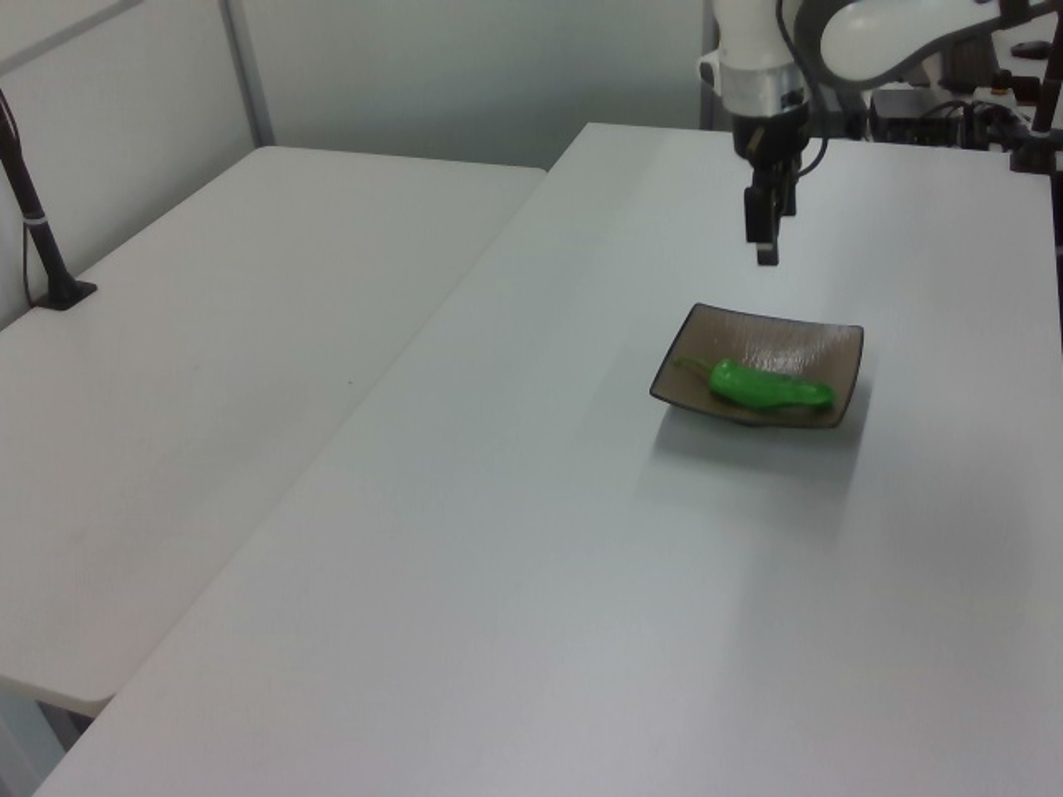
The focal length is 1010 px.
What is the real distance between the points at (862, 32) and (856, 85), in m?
0.050
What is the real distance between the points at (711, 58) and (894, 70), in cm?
22.3
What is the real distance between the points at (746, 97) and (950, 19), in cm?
20.6
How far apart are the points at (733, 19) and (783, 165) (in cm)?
17.9
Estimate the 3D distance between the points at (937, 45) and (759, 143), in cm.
21.0
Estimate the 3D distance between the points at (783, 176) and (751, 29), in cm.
17.0
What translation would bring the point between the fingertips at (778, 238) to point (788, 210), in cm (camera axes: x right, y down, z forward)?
1.6, -3.5, 2.1
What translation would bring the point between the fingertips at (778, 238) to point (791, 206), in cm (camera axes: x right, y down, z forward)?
1.9, -3.8, 1.7
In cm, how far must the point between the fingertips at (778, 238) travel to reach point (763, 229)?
7.7
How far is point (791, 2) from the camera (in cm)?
89.2
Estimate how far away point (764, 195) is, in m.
0.993
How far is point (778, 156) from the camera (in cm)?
99.6
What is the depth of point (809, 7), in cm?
82.0
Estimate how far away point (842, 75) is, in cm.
83.0
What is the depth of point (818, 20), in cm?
81.4
